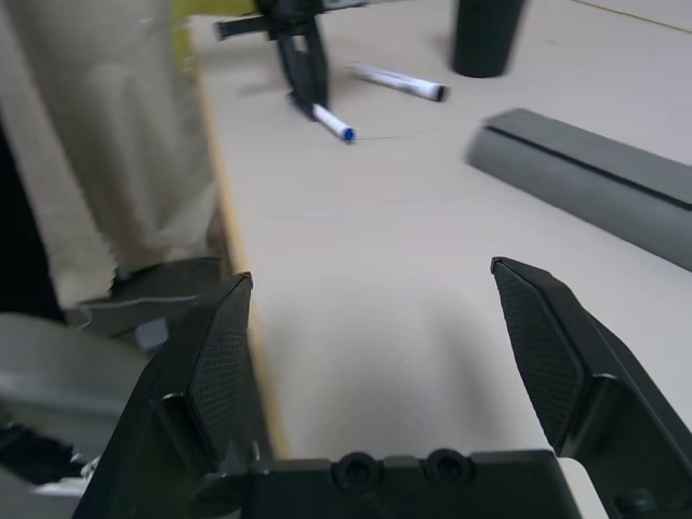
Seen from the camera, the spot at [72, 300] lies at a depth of 1172mm.
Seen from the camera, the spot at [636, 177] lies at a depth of 211mm.
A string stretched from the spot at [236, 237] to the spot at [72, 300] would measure 1172mm.
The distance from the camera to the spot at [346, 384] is 166mm.
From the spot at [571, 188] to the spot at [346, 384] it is 164mm.
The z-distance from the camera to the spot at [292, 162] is 292mm.
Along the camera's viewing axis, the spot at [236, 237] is 233mm out.
